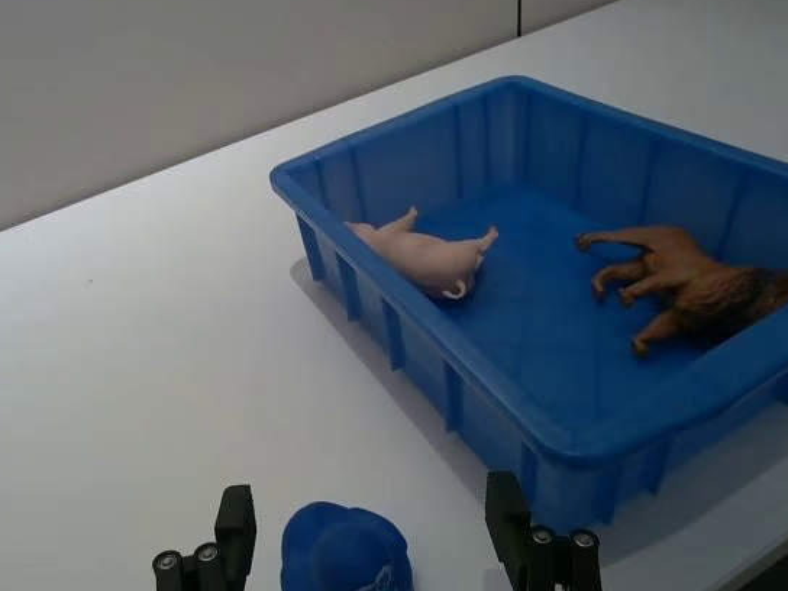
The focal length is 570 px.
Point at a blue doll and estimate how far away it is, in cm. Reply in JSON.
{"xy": [348, 559], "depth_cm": 17.7}
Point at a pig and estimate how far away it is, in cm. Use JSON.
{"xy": [428, 252], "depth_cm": 30.4}
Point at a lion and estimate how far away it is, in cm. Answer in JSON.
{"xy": [685, 284], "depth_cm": 25.3}
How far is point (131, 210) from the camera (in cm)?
47.4
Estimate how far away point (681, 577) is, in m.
0.20
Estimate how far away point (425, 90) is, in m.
0.56
